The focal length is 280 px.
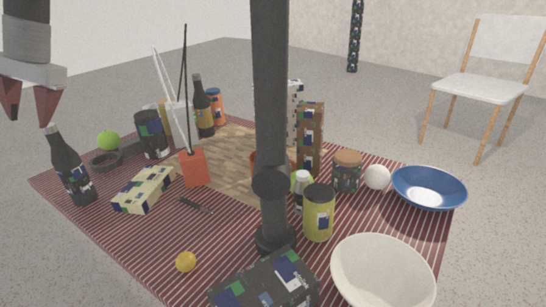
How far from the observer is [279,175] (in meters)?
0.48

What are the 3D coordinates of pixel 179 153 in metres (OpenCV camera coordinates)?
(-0.263, -0.001, 0.797)

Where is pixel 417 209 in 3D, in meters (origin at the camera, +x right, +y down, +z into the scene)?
(0.354, 0.137, 0.696)

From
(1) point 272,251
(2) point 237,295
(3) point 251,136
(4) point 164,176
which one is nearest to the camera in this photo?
(2) point 237,295

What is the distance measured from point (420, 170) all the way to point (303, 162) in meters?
0.32

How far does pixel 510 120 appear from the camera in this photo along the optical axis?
193.8 centimetres

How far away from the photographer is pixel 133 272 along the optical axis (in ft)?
1.92

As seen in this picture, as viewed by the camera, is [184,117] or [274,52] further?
[184,117]

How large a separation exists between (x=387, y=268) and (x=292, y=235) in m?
0.20

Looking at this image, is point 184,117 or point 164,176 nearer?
point 164,176

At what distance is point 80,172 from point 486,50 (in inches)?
94.09

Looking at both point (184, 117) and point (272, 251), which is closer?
point (272, 251)

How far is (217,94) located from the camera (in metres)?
1.08

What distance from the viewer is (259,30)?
1.221 ft

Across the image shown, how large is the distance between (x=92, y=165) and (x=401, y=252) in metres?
0.90

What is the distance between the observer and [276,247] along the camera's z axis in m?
0.58

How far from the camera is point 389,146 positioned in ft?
6.98

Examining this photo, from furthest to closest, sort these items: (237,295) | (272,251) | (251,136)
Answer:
(251,136) > (272,251) > (237,295)

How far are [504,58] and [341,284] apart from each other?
211.0 cm

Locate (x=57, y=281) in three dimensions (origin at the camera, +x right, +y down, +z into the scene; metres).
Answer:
(-0.981, 0.582, 1.290)

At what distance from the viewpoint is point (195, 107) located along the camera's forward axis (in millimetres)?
1005

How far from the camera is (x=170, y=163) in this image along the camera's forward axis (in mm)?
927

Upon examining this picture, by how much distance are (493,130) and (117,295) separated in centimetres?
275.3
